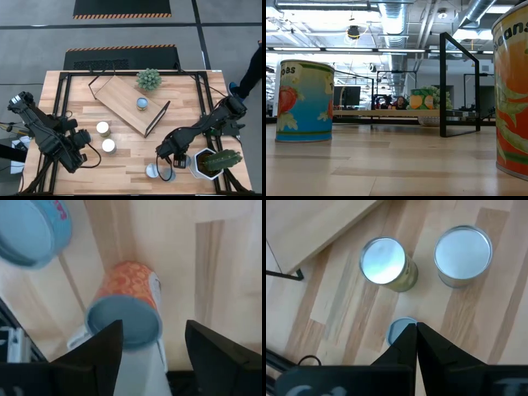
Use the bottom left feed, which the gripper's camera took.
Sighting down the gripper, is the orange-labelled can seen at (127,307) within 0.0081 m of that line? no
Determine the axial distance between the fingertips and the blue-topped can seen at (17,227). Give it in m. 0.06 m
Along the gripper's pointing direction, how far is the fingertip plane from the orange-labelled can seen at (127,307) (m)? 0.03 m
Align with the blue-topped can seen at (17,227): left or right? left
